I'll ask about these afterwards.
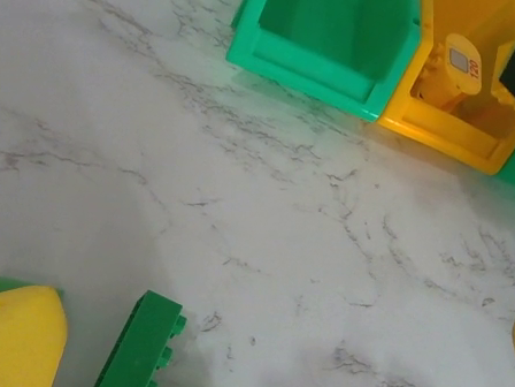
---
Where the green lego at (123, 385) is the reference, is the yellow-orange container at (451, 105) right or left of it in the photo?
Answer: right
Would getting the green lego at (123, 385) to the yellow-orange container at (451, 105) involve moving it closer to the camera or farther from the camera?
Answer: farther
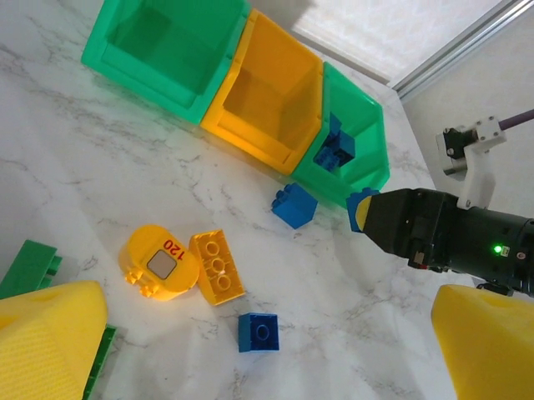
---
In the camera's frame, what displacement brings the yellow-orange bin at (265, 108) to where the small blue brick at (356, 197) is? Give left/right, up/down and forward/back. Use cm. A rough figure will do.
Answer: right: 10 cm, then down: 13 cm, then back: 11 cm
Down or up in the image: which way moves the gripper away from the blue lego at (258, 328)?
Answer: up
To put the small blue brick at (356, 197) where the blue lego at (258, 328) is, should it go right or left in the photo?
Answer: left
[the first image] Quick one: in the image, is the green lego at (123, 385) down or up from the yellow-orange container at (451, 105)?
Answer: down
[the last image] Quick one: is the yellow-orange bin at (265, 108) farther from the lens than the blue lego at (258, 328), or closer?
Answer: farther
